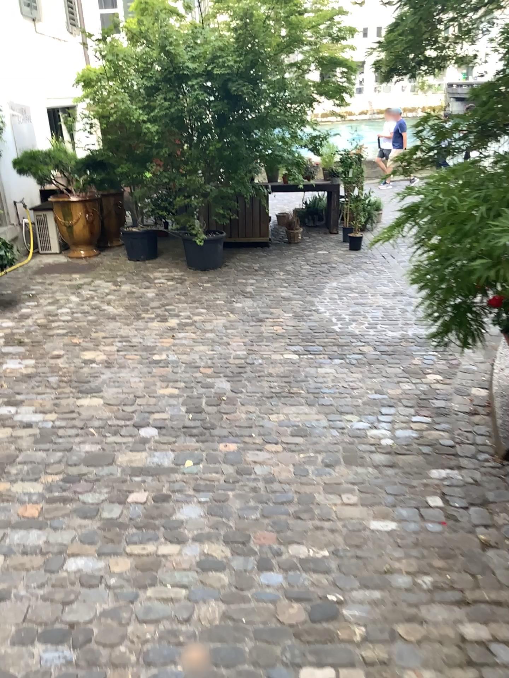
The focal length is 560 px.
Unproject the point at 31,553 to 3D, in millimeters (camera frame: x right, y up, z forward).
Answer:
(-844, -847, 2146)

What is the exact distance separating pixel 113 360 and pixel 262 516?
76.4 inches

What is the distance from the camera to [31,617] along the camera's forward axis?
1.86 meters

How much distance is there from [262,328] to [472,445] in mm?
2029

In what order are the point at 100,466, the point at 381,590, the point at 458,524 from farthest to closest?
the point at 100,466, the point at 458,524, the point at 381,590

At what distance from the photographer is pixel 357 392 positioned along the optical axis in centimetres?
349

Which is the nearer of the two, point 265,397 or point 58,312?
point 265,397

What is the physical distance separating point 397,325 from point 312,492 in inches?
93.9

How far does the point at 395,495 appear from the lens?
2.53 meters

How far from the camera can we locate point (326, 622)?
1.85 meters

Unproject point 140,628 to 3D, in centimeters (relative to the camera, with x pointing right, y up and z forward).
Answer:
(-37, -96, 182)

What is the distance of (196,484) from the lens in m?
2.58

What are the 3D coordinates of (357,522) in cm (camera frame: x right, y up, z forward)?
(44, -80, 235)

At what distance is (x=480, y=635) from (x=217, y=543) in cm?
97

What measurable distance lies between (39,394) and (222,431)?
1.23 metres

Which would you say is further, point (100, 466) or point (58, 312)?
point (58, 312)

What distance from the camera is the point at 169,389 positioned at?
3.51 m

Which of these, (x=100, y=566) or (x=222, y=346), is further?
(x=222, y=346)

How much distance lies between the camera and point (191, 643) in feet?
5.78

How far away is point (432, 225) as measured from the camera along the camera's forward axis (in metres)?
1.38

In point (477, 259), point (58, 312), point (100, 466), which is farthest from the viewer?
point (58, 312)

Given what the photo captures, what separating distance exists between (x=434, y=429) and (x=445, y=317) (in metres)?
1.70

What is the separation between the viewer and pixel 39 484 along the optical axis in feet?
8.42
